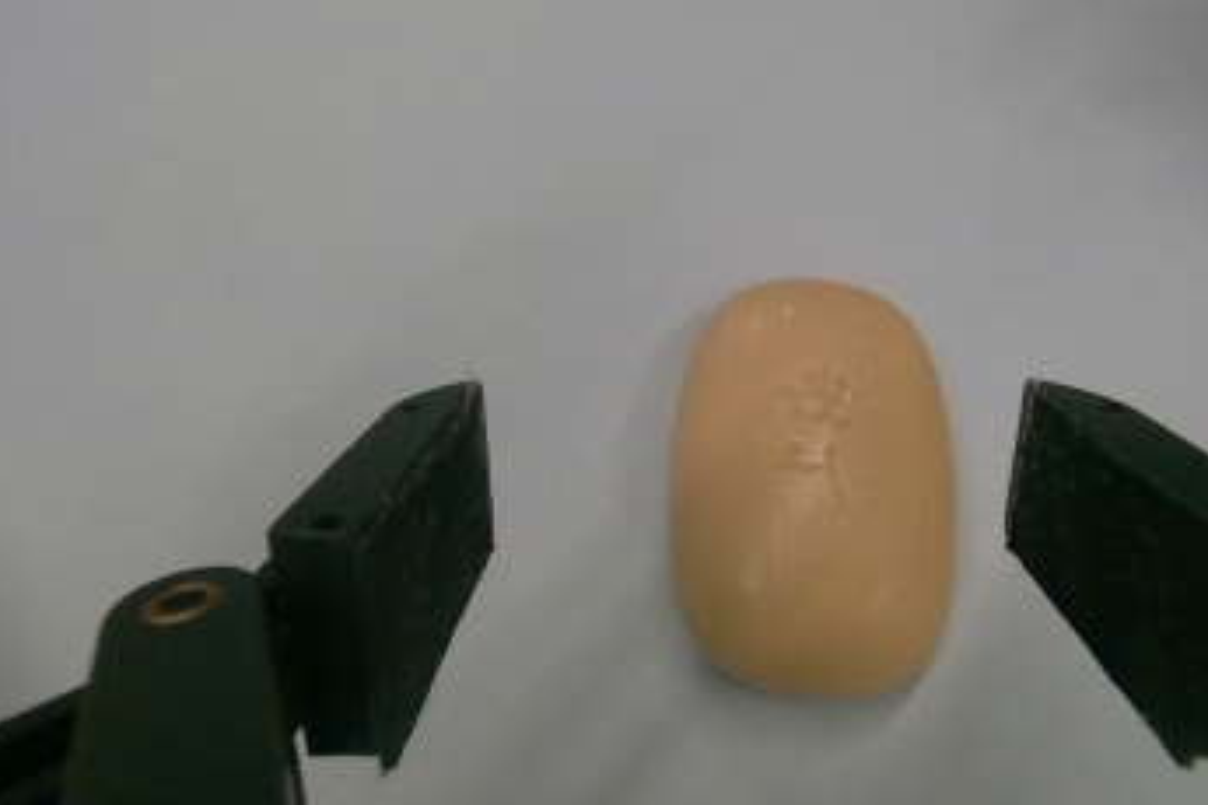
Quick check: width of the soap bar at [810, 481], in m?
about 0.056 metres
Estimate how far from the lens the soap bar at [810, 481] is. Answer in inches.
about 5.7 inches
